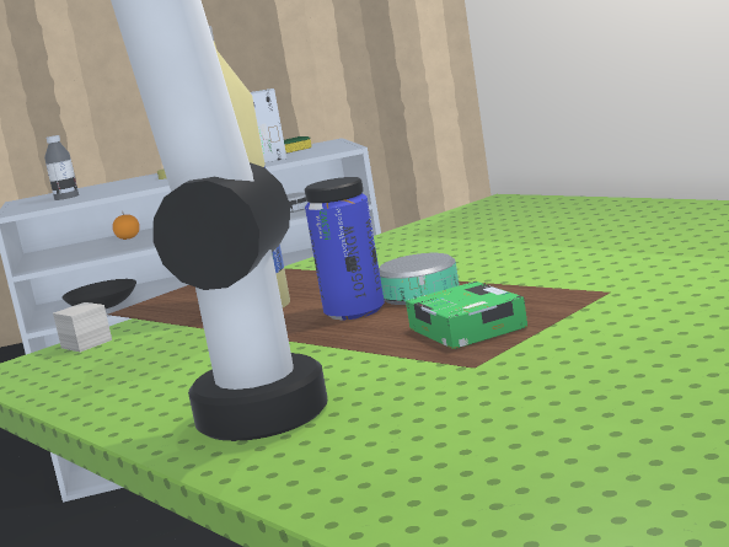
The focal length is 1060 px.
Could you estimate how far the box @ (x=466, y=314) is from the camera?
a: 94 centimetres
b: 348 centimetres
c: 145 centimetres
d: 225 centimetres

a

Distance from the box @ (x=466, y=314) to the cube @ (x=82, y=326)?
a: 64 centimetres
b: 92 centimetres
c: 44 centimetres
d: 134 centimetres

c

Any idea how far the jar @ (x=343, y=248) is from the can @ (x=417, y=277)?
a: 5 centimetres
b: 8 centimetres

b

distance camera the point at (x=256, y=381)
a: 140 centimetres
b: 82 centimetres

b

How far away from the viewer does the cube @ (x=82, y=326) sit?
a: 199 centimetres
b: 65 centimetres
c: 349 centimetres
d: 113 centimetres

d

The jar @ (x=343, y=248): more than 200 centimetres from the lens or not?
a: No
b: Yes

a

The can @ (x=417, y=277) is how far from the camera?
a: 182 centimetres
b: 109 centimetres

b

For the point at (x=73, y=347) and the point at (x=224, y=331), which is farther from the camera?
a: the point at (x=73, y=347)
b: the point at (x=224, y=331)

a

